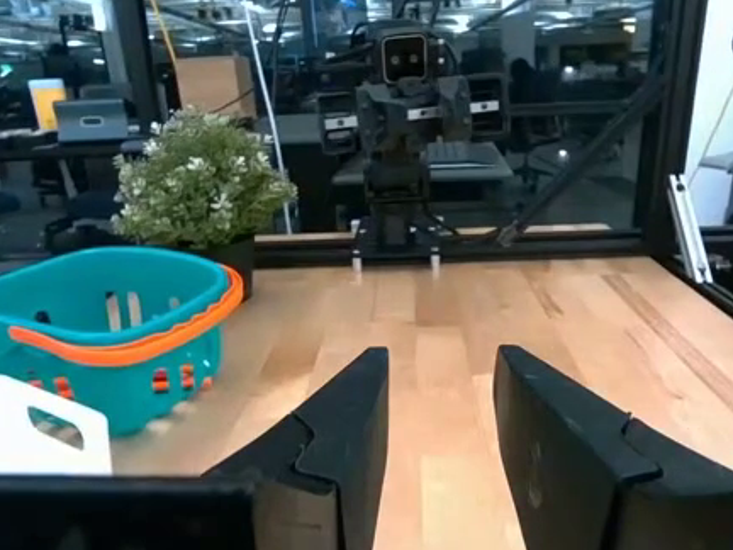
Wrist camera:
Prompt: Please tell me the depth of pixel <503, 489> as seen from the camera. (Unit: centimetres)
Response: 34.0cm from the camera.

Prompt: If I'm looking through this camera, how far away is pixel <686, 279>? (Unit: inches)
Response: Close to 25.9in.

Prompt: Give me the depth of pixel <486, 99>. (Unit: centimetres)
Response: Pixel <486, 99> sits about 54.6cm away.

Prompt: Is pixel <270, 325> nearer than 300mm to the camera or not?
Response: No

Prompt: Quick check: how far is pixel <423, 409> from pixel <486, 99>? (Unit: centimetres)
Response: ~31.4cm

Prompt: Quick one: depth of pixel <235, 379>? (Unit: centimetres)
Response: 49.6cm from the camera.

